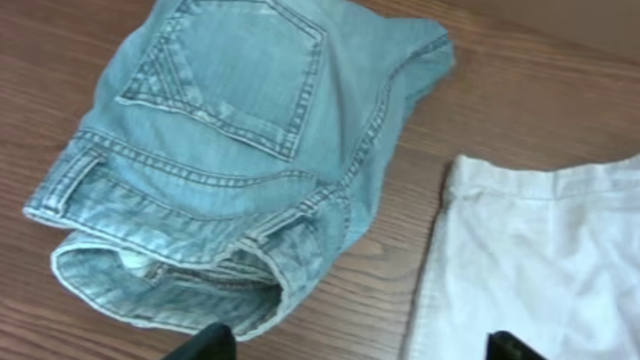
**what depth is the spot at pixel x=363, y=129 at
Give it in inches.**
12.1 inches

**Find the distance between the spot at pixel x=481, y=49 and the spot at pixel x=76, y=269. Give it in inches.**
14.8 inches

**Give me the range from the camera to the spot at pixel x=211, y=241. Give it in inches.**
10.7 inches

